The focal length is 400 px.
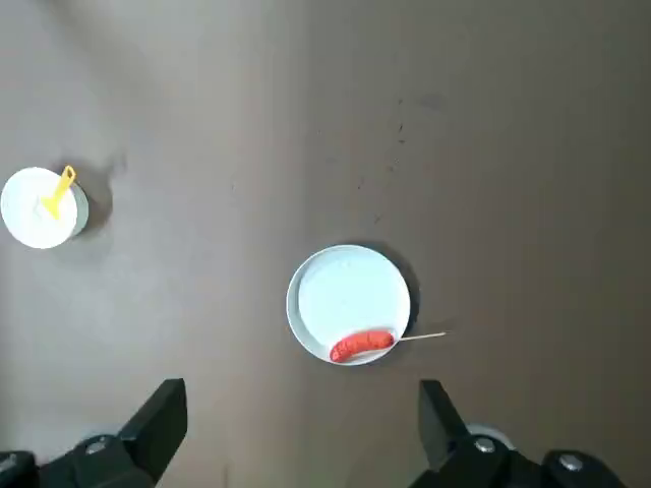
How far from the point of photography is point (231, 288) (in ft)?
2.023

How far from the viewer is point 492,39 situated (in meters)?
0.543

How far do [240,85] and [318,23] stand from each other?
0.468 feet

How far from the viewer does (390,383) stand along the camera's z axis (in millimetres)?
614

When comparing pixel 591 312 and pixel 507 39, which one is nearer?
pixel 507 39

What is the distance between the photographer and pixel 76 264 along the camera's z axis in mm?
632

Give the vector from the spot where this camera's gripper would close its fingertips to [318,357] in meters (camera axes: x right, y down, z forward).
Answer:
(-0.004, 0.116, 0.445)

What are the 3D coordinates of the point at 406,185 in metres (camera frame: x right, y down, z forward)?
(0.116, -0.088, 0.576)

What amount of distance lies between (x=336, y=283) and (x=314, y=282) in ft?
0.107

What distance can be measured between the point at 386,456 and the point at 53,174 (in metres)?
0.668

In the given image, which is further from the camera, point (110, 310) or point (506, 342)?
point (110, 310)

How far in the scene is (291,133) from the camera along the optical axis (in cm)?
58.0

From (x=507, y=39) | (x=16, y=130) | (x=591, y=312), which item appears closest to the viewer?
(x=507, y=39)

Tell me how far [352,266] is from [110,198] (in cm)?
39.3

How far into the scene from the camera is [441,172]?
570 millimetres

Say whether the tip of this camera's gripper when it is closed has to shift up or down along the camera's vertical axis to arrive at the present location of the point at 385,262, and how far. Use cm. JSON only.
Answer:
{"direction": "up", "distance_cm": 2.9}

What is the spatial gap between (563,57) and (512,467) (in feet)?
2.014

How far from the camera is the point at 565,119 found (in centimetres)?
54.7

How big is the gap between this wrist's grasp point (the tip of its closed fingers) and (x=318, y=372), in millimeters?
488

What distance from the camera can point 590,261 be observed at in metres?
0.567

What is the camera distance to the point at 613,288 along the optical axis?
56.9 cm

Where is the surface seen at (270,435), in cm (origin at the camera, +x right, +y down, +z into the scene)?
(-9.3, 31.1, 64.1)

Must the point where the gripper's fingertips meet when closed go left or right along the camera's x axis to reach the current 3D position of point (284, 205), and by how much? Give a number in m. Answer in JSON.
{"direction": "left", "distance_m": 0.056}

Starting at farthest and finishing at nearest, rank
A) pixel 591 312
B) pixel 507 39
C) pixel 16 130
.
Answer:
pixel 16 130 → pixel 591 312 → pixel 507 39

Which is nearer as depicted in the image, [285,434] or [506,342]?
[506,342]

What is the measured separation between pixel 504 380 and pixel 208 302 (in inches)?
18.66

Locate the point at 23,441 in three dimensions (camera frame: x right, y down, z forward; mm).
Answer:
(-524, 340, 679)
